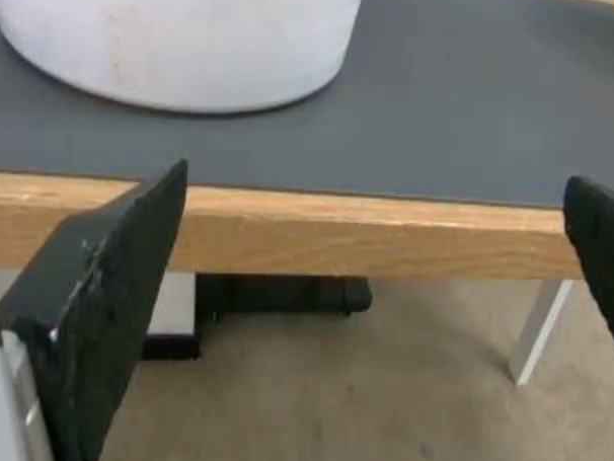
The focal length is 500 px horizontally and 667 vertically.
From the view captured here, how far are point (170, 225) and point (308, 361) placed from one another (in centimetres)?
110.0

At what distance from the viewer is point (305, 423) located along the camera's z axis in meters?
1.084

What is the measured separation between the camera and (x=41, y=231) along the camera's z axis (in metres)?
0.197

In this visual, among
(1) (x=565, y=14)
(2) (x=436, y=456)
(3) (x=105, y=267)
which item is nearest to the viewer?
(3) (x=105, y=267)

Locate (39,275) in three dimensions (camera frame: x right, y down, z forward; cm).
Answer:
(-4.6, 0.6, 8.8)

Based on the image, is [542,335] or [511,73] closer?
[511,73]

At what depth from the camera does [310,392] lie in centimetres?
113.6

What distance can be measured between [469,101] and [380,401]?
91.0 cm

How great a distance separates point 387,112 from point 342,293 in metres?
1.029

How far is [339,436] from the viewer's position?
42.28 inches

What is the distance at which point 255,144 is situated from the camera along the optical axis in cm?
23.5

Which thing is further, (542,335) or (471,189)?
(542,335)

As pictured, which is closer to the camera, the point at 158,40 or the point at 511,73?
the point at 158,40

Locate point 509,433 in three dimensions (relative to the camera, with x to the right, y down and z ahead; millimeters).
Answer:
(474, 356, 1142)

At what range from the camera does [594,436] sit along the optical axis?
1.172m

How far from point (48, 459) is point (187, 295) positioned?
1.035 meters

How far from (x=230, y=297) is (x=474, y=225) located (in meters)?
1.061

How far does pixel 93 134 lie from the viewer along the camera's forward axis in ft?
0.719

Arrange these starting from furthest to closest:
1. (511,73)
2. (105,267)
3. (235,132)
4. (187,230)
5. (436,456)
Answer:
1. (436,456)
2. (511,73)
3. (235,132)
4. (187,230)
5. (105,267)

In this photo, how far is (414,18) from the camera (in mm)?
412

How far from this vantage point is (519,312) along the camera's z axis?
1.435 meters

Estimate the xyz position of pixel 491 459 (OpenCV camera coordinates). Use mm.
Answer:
(413, 383, 1092)

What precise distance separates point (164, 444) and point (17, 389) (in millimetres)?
1012
